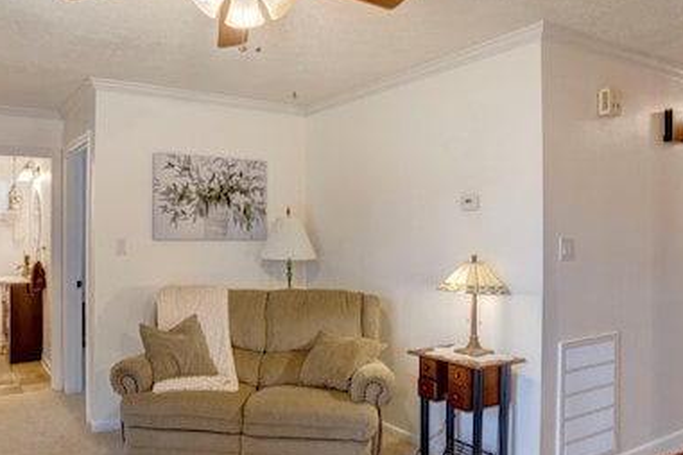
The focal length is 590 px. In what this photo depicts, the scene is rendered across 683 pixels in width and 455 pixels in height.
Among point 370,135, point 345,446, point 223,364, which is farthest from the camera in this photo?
point 370,135

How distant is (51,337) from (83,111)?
2084mm

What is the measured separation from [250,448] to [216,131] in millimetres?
2288

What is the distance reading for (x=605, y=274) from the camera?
10.6ft

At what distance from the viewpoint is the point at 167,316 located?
349 cm

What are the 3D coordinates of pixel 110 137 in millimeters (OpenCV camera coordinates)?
(-1496, -581, 3741)

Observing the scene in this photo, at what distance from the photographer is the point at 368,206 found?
401 cm

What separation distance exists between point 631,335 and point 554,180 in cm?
107

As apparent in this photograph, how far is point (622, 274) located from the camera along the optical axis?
3.32 metres

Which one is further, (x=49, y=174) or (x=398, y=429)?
(x=49, y=174)

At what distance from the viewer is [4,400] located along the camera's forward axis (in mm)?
4254

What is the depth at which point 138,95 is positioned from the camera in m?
3.85

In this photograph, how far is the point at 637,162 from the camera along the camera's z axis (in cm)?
341

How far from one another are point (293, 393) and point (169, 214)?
1644 millimetres

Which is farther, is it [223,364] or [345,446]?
[223,364]

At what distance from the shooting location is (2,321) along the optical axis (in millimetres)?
6143

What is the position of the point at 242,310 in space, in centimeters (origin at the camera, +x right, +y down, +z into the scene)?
(-62, 53, 363)

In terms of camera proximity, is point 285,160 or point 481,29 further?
point 285,160

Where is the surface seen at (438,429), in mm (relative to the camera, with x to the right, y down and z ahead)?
(550, 1160, 3353)

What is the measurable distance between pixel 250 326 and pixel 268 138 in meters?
1.55

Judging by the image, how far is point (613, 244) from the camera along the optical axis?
3.27 m

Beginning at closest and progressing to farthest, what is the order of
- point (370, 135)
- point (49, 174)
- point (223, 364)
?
point (223, 364)
point (370, 135)
point (49, 174)

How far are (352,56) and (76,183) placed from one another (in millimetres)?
2493
